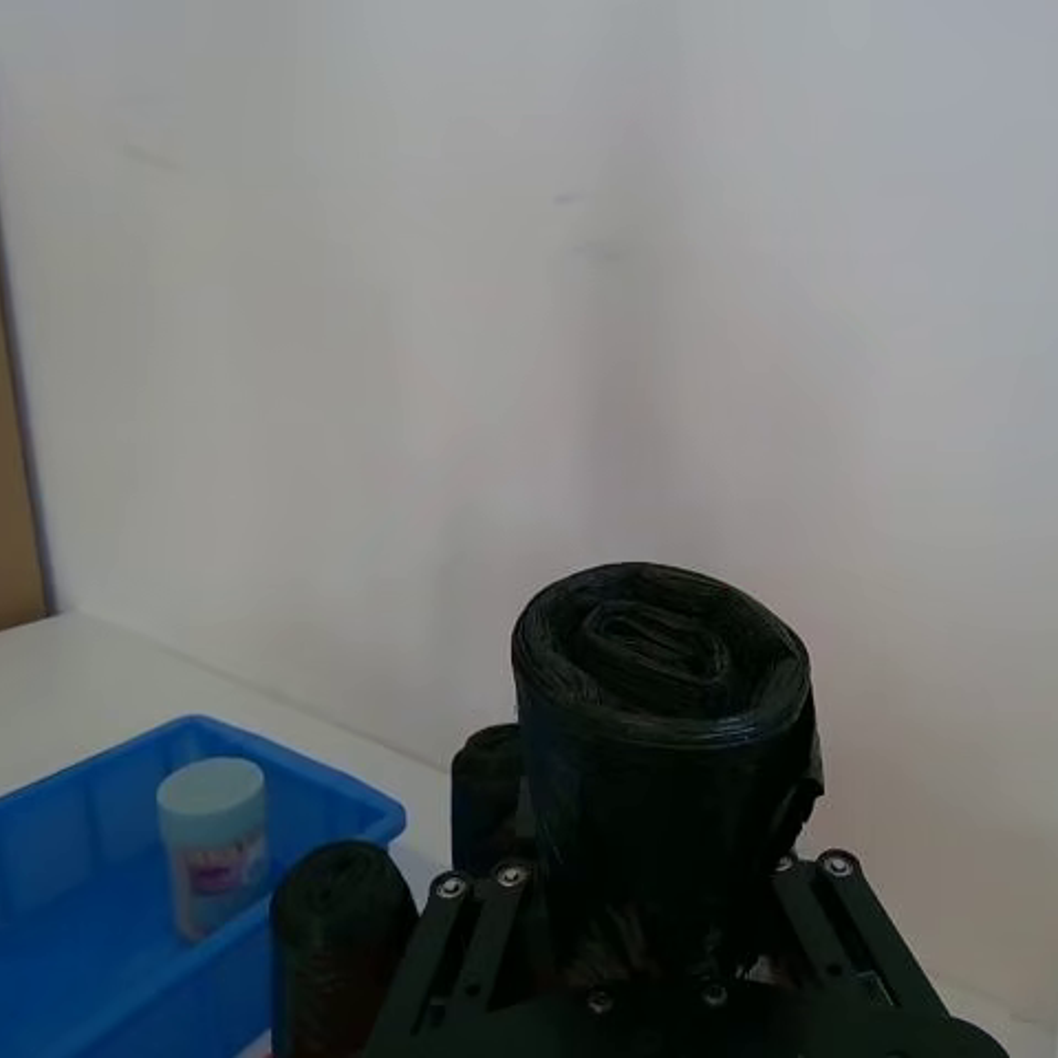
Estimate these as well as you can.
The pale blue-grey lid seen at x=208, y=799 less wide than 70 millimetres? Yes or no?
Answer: Yes.
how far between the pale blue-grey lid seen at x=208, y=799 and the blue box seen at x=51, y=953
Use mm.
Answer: 113 millimetres.
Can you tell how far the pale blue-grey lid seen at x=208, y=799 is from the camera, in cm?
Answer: 41.4 centimetres.
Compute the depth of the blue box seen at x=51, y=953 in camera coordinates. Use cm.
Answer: 42.2 centimetres.
